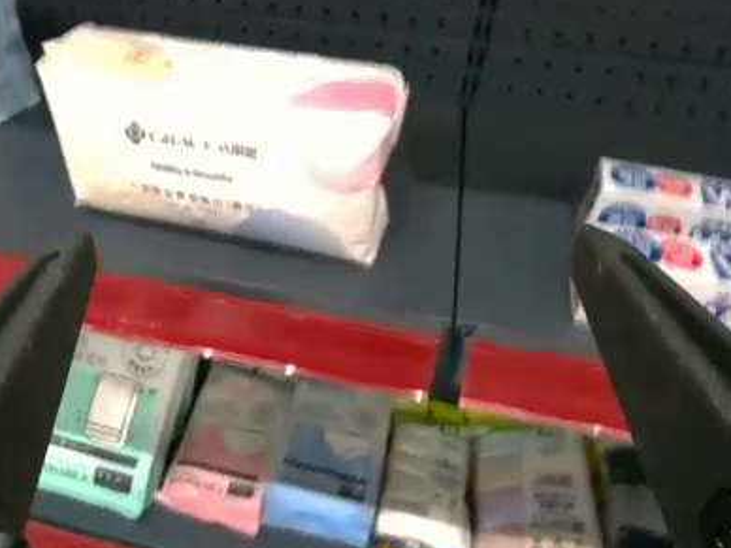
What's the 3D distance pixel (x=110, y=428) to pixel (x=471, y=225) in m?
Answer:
0.473 m.
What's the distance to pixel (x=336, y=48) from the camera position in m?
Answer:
0.570 m.
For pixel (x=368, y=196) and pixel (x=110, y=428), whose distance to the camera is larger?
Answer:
Pixel (x=110, y=428).
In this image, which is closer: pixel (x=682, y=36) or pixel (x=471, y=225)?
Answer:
Pixel (x=471, y=225).
